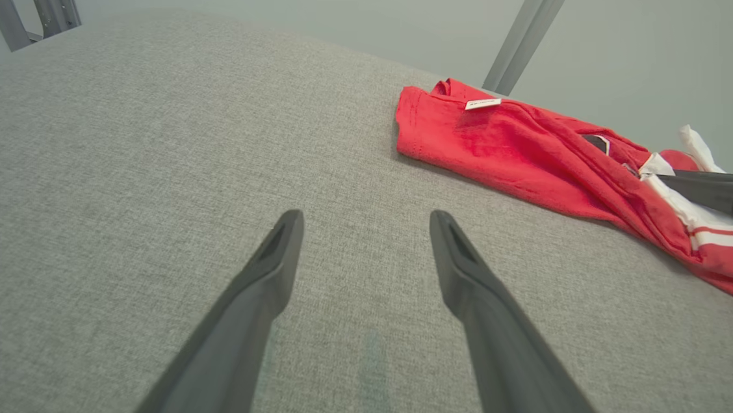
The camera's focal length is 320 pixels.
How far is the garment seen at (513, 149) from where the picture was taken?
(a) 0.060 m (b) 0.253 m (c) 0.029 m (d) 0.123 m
b
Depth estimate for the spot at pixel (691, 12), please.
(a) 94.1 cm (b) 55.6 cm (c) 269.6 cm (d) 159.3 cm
b
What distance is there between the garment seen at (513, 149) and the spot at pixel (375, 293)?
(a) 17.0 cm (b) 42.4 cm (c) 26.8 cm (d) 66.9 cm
a
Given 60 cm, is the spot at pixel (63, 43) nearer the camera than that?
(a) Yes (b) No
a
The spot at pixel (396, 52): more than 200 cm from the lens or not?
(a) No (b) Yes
a
